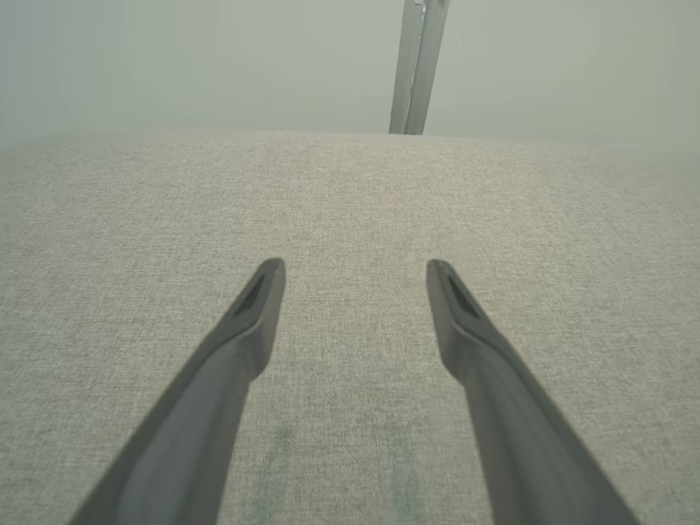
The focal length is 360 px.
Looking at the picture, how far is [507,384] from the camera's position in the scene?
0.069 m

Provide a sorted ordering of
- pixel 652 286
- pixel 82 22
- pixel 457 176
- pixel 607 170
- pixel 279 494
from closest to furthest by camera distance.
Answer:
pixel 279 494
pixel 652 286
pixel 457 176
pixel 607 170
pixel 82 22

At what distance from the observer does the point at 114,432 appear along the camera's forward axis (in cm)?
14.8

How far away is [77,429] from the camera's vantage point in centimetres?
14.8

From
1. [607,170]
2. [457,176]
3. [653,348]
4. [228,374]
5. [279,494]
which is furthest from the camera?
[607,170]

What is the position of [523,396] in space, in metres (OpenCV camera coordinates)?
(0.032, 0.025, 0.066)

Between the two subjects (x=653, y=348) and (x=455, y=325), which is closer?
(x=455, y=325)

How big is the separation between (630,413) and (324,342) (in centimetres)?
14.9

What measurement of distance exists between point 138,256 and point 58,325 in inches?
2.27

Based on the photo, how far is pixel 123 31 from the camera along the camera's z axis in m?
0.543

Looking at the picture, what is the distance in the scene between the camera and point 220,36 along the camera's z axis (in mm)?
560

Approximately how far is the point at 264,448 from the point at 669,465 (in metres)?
0.175

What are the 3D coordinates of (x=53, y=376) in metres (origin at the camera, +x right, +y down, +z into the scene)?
(-0.139, 0.054, 0.162)

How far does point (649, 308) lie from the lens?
0.210m

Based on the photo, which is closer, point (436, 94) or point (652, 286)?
point (652, 286)

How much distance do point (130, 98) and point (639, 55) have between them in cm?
93.4

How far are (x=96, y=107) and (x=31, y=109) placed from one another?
12.3 cm

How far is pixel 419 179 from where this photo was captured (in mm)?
307

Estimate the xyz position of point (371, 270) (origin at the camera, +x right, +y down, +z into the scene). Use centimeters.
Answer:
(1.4, 0.4, 21.9)

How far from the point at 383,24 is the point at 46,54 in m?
0.570

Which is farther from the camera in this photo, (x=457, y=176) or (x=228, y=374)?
(x=457, y=176)

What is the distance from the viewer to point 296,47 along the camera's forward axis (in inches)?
22.83

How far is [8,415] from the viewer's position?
150 millimetres
